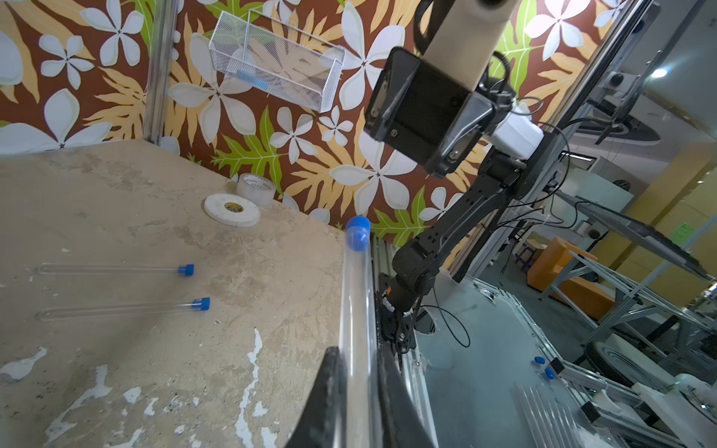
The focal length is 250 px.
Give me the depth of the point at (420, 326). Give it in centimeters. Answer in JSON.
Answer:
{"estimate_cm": 55.5}
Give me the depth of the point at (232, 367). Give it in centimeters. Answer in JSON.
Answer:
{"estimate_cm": 31.9}
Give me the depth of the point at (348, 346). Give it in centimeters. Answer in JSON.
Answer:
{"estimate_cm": 9.1}
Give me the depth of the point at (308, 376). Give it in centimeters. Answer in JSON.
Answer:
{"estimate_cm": 35.4}
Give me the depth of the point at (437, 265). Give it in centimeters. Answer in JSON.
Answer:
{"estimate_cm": 49.5}
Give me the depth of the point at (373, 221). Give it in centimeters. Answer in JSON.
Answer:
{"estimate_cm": 82.2}
